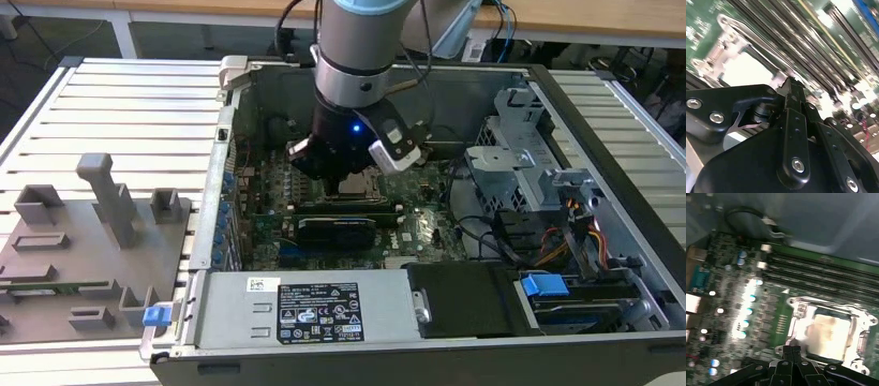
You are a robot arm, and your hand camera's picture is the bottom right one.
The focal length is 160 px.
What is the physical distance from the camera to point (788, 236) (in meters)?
0.178

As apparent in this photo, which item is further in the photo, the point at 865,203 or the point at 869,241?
the point at 869,241

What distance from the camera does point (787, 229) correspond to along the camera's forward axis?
6.38 inches

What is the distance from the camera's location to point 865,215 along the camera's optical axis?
112 mm

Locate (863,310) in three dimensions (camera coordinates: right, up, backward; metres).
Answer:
(0.091, -0.023, -0.177)

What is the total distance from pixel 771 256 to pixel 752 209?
0.055 metres

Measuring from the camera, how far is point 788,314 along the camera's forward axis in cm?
18.0

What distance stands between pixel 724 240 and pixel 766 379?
160 mm

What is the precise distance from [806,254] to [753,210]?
0.079 m

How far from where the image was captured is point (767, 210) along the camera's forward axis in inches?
5.44

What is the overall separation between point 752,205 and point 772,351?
5.73 inches

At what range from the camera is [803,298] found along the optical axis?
0.594ft

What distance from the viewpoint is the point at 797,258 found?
0.186m

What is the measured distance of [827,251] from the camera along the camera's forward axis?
0.184 meters

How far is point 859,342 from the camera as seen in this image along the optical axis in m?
0.169

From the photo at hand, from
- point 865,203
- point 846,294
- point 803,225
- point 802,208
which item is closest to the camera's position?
point 865,203

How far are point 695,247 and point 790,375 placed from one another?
0.155 m

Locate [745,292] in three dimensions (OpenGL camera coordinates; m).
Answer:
(-0.043, -0.003, -0.184)

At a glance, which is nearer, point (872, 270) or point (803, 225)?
point (803, 225)

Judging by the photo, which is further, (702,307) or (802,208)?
(702,307)

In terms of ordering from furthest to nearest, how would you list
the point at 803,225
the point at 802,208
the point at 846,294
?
the point at 846,294 > the point at 803,225 > the point at 802,208

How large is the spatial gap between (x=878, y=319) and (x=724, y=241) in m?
0.201

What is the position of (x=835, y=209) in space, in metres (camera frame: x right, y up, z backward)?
(0.039, 0.058, -0.116)
